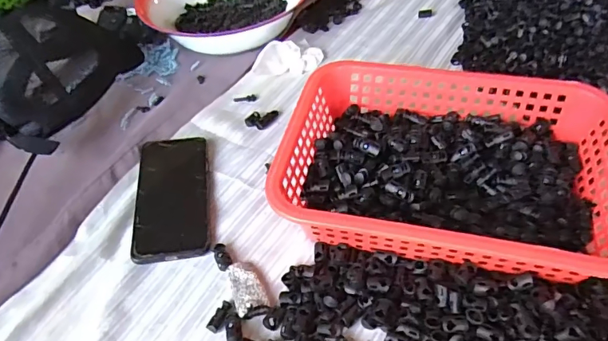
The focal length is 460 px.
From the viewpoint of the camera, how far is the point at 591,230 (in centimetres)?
38.8

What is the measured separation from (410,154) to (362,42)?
284mm

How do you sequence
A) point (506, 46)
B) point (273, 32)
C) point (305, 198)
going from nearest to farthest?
point (305, 198) → point (506, 46) → point (273, 32)

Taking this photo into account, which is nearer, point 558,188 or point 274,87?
point 558,188

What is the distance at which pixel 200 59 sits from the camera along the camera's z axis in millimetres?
656

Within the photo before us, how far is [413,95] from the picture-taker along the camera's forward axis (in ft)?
1.626

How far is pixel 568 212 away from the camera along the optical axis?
397mm

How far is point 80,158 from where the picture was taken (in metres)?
0.542

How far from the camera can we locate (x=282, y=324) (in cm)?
38.9

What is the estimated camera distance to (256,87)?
0.606m

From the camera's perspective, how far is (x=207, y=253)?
17.31 inches

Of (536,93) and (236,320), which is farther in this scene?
(536,93)

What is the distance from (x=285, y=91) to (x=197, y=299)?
291 millimetres

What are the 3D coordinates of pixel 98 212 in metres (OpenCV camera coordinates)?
(-0.213, 0.043, 0.475)

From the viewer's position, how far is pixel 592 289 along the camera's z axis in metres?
0.366

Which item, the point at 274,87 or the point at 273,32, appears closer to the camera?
the point at 274,87

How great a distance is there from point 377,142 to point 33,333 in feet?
1.149

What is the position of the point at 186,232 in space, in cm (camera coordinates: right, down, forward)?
(-11.7, 6.1, 45.3)

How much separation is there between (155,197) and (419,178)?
27.0 cm

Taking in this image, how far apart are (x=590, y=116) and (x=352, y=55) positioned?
1.040 ft

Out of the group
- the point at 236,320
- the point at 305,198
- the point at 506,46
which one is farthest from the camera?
the point at 506,46

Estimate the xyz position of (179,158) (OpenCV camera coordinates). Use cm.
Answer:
(-14.1, -1.3, 52.2)

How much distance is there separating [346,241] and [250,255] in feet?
0.310
